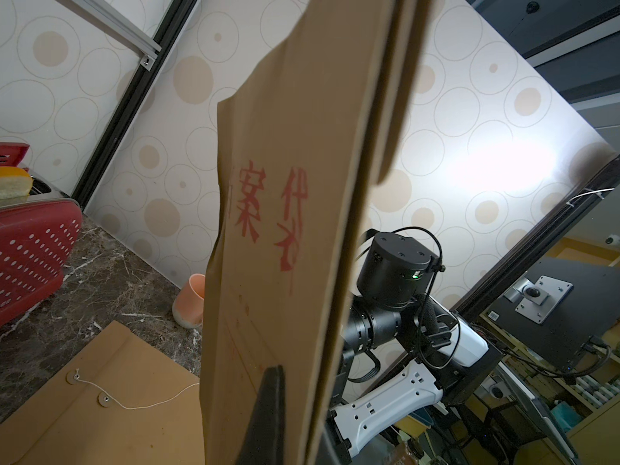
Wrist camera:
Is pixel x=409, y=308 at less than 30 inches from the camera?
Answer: Yes.
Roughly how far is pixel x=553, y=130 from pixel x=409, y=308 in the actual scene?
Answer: 27.1 inches.
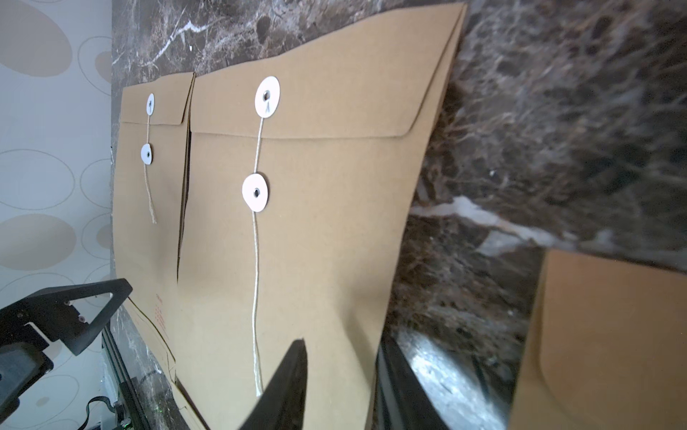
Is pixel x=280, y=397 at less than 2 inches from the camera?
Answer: No.
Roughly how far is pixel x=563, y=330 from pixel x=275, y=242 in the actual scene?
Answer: 5.5 inches.
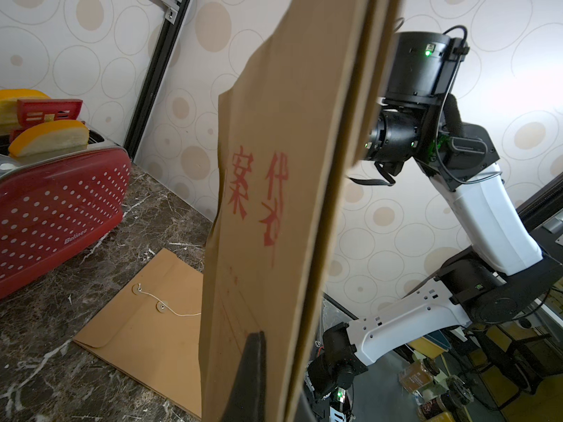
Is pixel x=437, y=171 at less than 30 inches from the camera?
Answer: Yes.
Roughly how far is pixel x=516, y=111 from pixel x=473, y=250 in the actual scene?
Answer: 16.4 inches.
